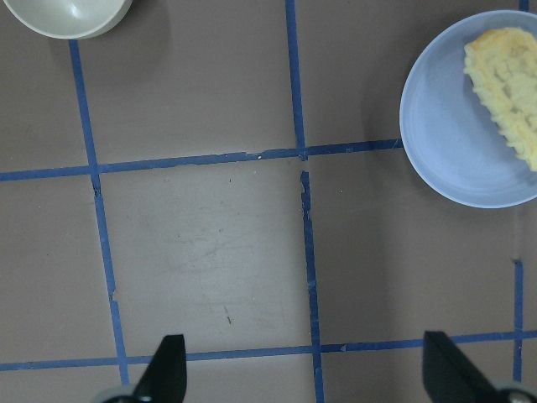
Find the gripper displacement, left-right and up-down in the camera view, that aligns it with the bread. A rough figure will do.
right 207 mm, up 169 mm

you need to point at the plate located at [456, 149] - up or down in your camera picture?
up

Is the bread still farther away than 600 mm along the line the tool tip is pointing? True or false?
false

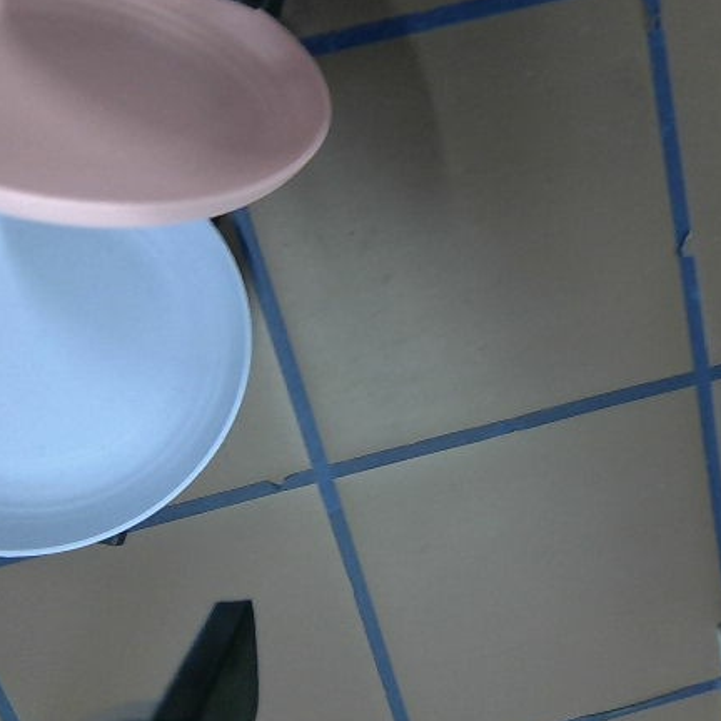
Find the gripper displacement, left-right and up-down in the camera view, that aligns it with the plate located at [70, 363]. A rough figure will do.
left 201 mm, up 17 mm

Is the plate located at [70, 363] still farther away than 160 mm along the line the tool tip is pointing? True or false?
true

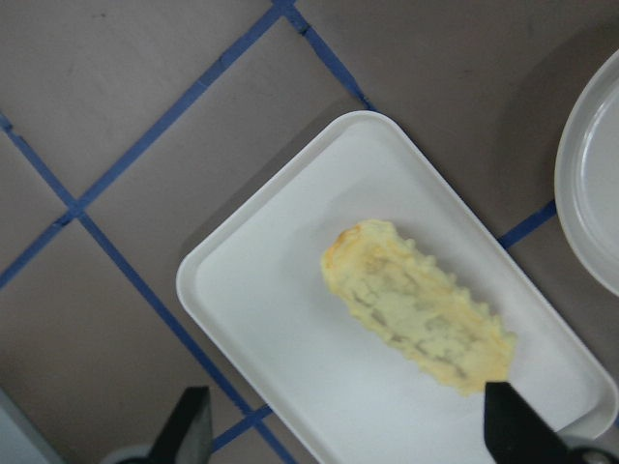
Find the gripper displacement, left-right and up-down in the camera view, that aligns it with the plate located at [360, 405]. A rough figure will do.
right 27 mm, down 106 mm

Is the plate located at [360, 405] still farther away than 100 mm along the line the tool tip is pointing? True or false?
true

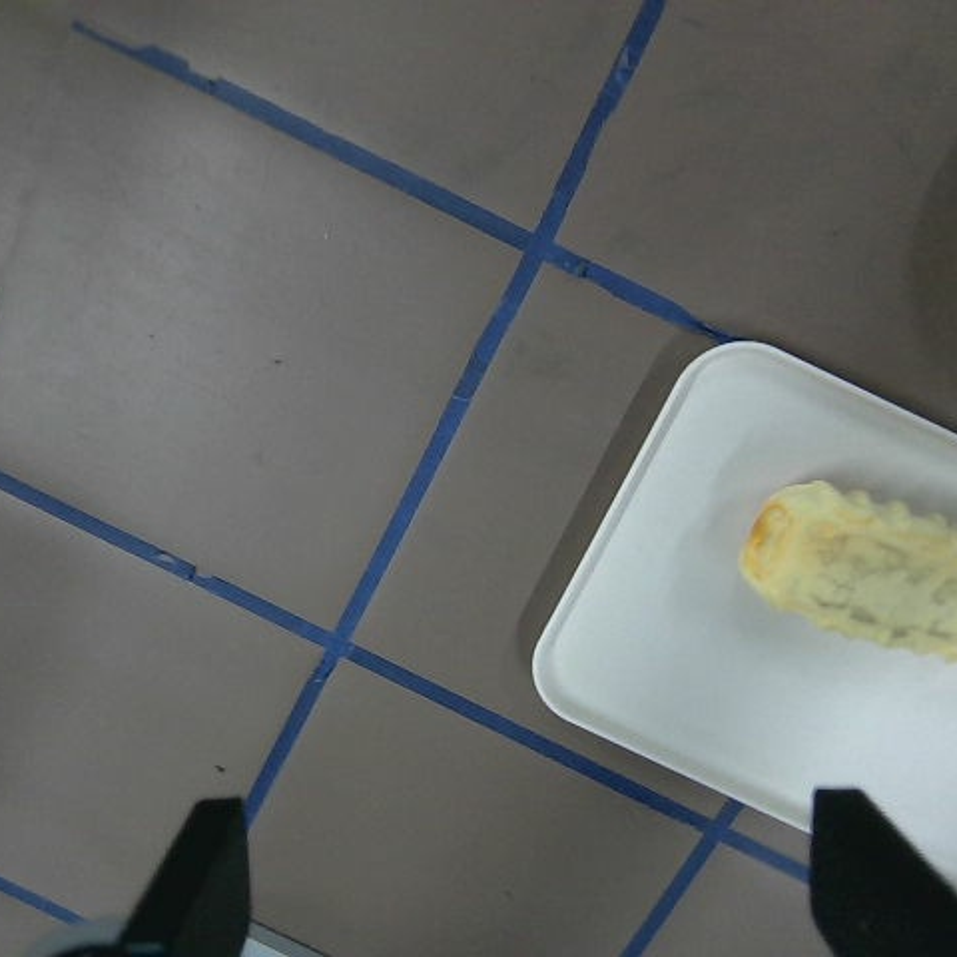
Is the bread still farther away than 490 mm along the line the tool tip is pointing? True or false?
false

